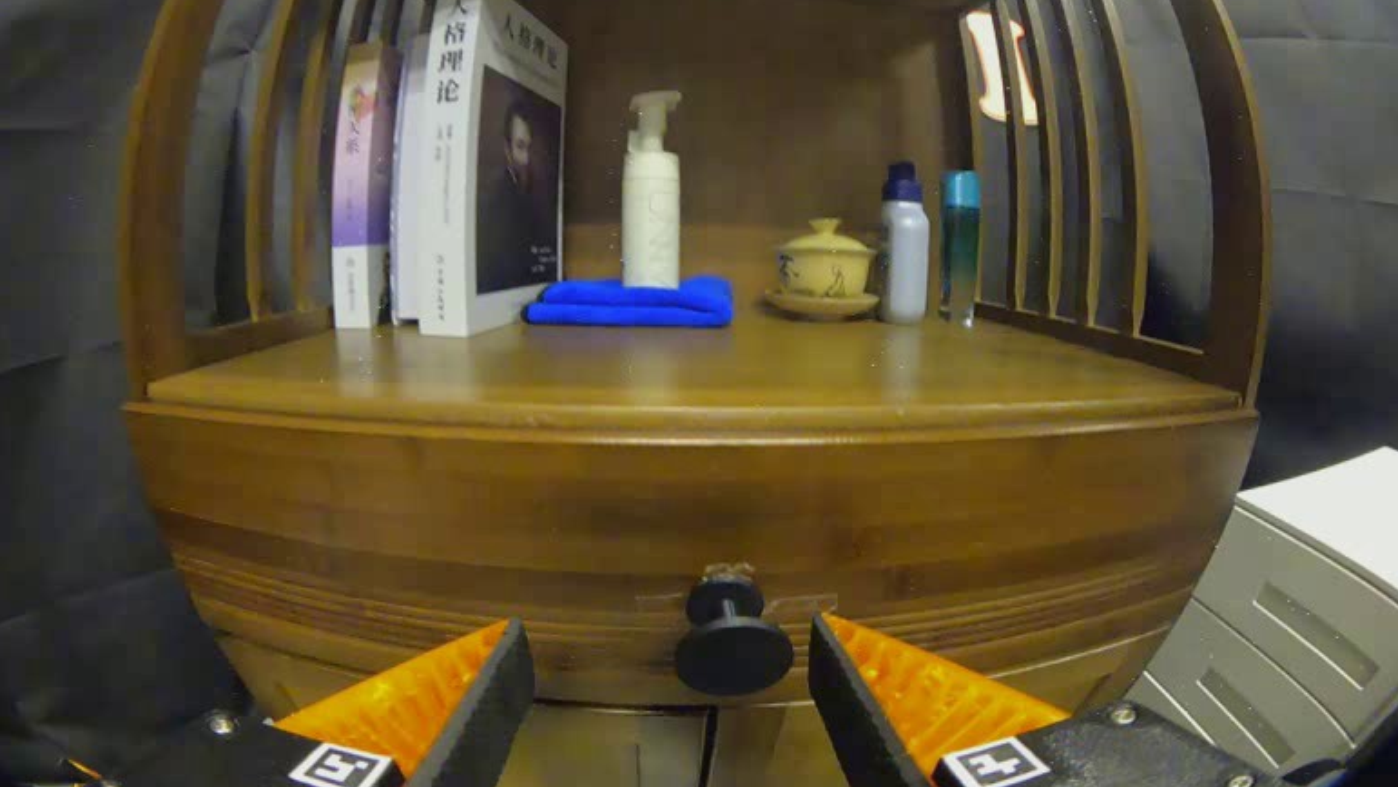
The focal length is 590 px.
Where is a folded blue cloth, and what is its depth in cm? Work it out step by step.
Position in the image: (631, 303)
Edges: (535, 301), (733, 301)
Size in the image = 733 - 535 = 198 px
Real size ≈ 13.1 cm
Depth = focal length · real size / size in the image = 590 · 13.1 / 198 = 39.0 cm
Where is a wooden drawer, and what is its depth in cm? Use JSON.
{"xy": [686, 553], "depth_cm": 19.8}
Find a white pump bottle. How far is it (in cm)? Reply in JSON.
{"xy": [651, 191], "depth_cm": 40.6}
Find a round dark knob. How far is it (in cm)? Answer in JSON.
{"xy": [733, 641], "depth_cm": 15.9}
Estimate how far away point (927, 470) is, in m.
0.191
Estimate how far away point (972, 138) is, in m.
0.468
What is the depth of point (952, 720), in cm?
8.2
